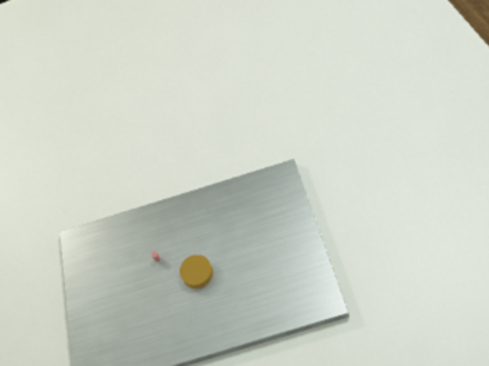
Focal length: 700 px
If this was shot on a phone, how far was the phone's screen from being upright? 58°
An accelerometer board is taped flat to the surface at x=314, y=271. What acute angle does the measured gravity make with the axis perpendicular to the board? 0°
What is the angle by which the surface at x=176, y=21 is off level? 0°
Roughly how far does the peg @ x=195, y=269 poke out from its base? 7 millimetres
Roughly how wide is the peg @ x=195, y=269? 24 millimetres
